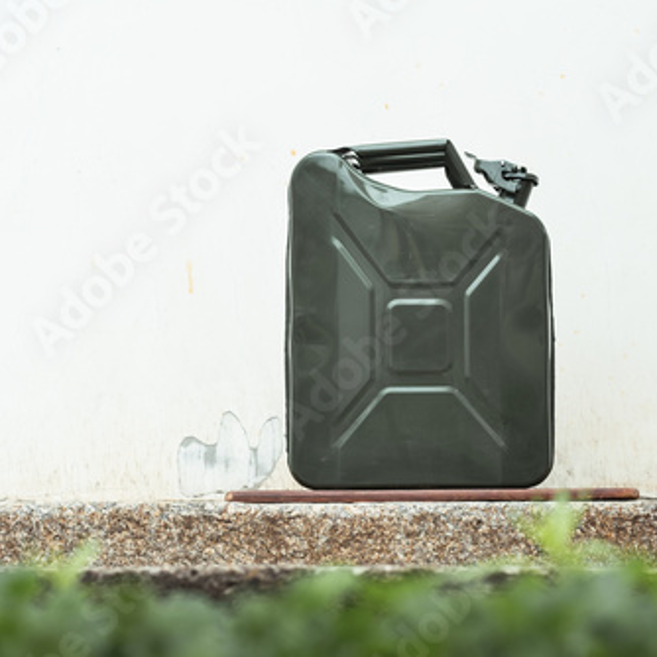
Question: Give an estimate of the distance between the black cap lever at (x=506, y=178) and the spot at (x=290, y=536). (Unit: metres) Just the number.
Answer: 0.52

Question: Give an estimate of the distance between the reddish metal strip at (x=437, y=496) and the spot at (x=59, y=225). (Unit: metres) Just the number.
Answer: 0.87

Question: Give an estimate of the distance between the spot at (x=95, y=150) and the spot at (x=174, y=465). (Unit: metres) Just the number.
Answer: 0.48

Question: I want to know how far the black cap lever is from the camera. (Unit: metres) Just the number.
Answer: 2.26

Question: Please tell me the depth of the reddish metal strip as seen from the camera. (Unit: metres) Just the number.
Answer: 2.13

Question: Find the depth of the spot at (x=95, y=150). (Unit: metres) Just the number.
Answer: 2.71

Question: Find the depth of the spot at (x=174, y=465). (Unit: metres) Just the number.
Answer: 2.66

